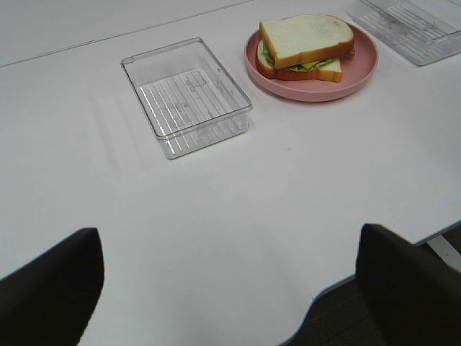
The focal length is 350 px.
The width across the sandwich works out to 15 centimetres.
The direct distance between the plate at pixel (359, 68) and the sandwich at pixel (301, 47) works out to 11 centimetres.
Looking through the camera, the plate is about 57 centimetres away.
